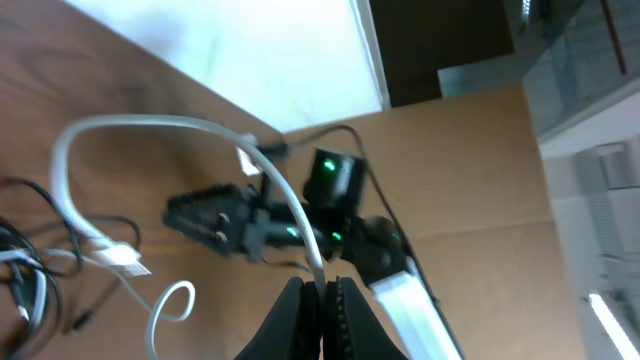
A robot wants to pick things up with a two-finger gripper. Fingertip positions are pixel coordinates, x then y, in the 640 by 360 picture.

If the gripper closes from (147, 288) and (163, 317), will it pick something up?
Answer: Yes

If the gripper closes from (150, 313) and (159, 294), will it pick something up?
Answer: No

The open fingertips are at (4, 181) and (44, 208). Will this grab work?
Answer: No

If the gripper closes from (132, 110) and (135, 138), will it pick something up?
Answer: Yes

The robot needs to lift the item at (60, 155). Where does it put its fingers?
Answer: [[40, 145], [73, 173]]

